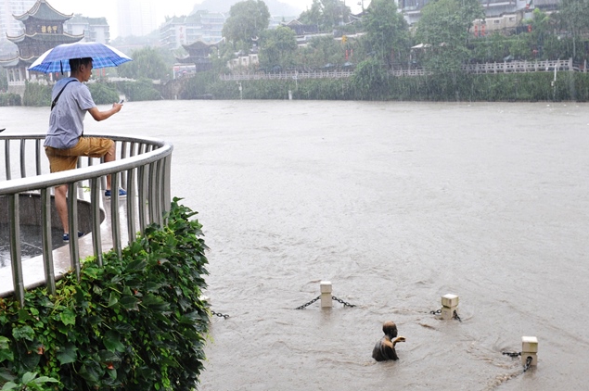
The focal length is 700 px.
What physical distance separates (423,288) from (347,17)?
198ft

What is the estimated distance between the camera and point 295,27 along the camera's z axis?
67.6 metres

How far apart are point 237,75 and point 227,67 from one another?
3.02 meters

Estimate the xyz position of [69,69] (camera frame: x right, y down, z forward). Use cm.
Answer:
(-179, -101, 571)

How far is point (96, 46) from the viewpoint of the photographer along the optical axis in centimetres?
532

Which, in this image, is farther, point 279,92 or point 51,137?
point 279,92

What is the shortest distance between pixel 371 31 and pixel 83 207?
4393cm

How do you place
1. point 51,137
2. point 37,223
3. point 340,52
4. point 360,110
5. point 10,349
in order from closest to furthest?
point 10,349, point 51,137, point 37,223, point 360,110, point 340,52

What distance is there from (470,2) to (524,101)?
10919mm

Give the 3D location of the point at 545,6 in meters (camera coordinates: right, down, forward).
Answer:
(17.69, -13.28, 49.22)

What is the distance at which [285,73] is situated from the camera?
58.8 meters

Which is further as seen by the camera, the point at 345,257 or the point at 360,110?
the point at 360,110

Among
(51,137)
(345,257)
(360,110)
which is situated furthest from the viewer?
(360,110)

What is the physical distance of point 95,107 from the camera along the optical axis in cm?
478

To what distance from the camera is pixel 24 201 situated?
590 cm

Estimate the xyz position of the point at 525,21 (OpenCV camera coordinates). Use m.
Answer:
(14.74, -11.10, 44.65)

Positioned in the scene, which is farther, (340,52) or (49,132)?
(340,52)

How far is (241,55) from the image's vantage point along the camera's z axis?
218ft

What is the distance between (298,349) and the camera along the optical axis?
20.1 ft

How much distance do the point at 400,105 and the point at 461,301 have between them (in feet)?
111

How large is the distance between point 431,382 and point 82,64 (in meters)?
3.50

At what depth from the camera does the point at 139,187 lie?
12.1 feet

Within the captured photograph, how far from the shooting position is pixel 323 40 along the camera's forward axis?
5705 centimetres
